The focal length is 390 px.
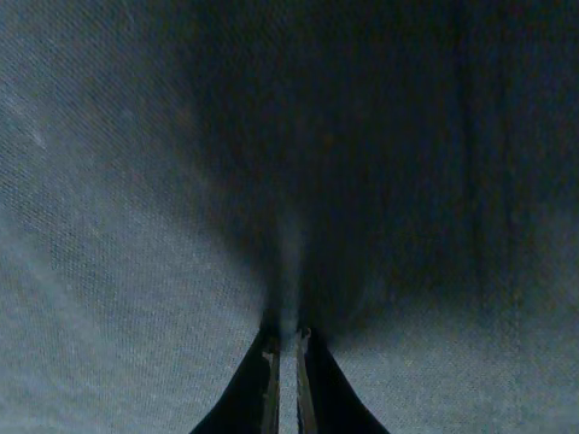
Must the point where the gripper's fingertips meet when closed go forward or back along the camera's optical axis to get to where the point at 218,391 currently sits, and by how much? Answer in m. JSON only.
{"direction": "forward", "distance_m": 0.023}

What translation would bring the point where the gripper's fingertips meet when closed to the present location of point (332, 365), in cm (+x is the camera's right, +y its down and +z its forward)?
(0.9, -0.7, -2.3)

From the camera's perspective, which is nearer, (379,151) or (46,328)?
(379,151)

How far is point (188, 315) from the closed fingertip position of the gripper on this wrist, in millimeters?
28

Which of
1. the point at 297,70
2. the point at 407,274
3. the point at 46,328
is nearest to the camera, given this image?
the point at 297,70

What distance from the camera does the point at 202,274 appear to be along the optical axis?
0.313ft

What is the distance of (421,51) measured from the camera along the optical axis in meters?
0.07

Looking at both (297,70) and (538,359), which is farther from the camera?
(538,359)

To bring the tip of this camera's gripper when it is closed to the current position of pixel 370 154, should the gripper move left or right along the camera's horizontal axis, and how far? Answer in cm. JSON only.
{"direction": "right", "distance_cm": 1.7}

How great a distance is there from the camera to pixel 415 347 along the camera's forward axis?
0.10 metres

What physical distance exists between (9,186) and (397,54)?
9.0 cm

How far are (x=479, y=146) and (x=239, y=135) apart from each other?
0.149 feet

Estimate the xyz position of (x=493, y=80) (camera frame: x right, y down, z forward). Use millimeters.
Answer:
(35, -23, 66)

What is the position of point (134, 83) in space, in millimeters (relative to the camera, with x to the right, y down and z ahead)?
(-29, -25, 73)

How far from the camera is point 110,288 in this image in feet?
0.34

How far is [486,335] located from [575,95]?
5.8 centimetres

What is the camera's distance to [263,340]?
83 mm

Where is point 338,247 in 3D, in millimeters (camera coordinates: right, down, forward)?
(11, 7, 88)

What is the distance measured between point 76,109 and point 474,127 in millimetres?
77

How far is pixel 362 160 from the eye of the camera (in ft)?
0.25

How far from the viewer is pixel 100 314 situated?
0.358ft

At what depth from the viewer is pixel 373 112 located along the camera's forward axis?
72mm

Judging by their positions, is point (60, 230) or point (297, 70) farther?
point (60, 230)

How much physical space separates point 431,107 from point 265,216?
0.04 meters

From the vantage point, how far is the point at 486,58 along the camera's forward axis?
64 millimetres

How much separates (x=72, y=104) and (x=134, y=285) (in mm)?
47

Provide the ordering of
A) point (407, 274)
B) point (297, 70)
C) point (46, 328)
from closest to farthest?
point (297, 70) → point (407, 274) → point (46, 328)
